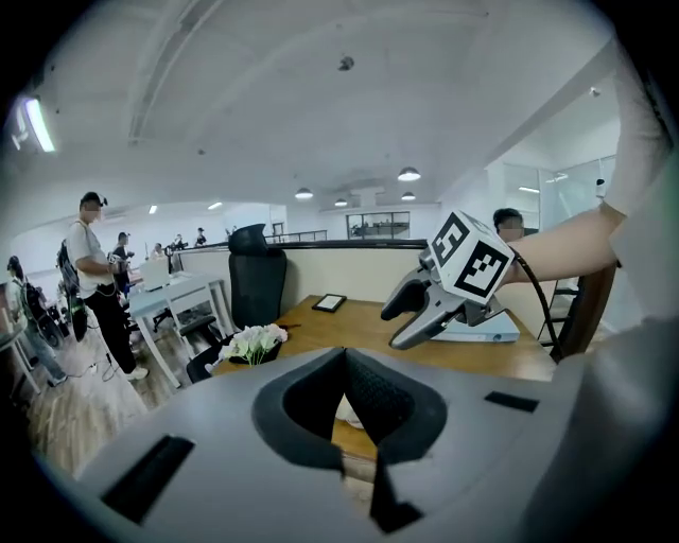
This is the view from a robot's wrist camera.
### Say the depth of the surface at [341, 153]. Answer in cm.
About 397.4 centimeters.

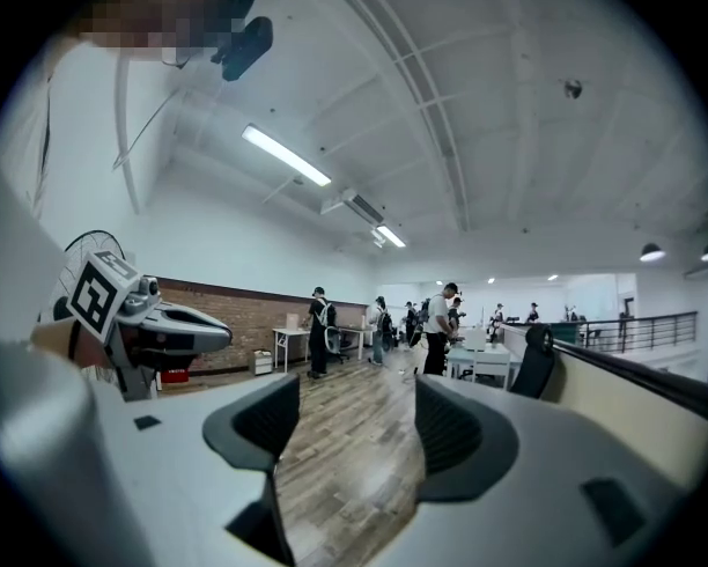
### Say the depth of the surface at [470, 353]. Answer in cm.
About 175.4 centimeters.

